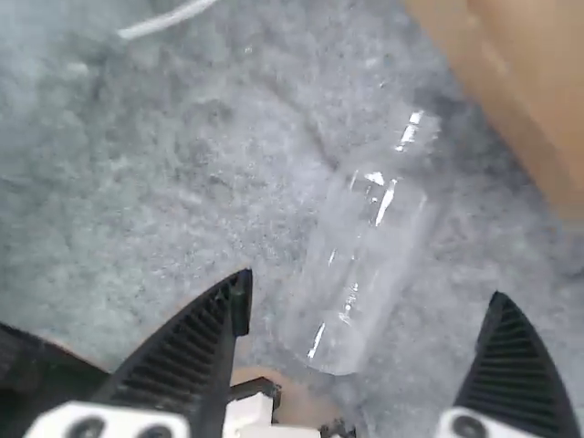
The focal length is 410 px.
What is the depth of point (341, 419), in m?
0.24
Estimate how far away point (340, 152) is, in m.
0.18
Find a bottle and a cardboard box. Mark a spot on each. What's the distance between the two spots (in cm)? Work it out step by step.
Bottle: at (381, 209), depth ≈ 18.7 cm
Cardboard box: at (514, 52), depth ≈ 16.5 cm
Gap across the image ≈ 7.9 cm
Depth gap = 18.7 - 16.5 = 2.2 cm
Straight-line distance = √(gap across the image² + depth gap²) = √(7.9² + 2.2²) = 8.2 cm
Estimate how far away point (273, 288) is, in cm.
20.4
